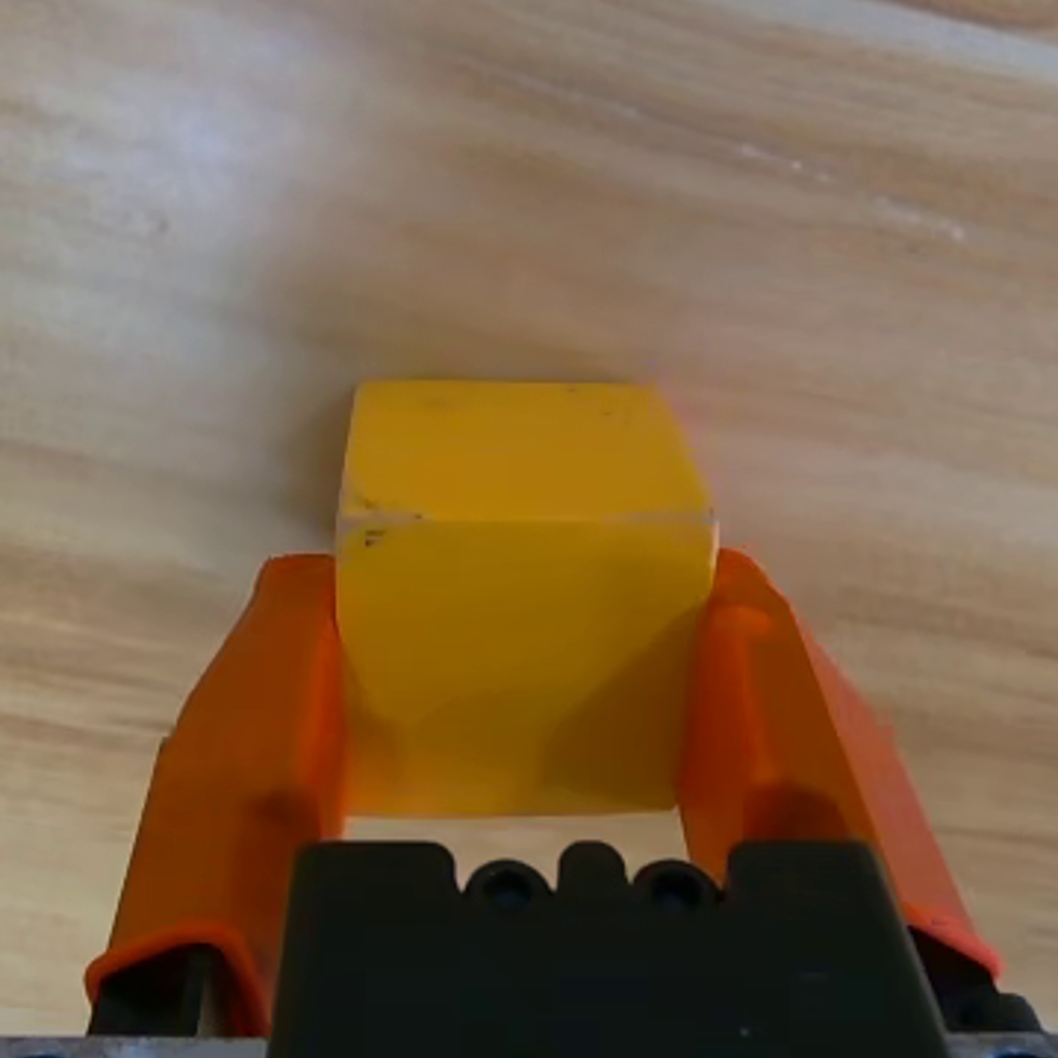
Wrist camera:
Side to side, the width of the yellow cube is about 3.9 centimeters.
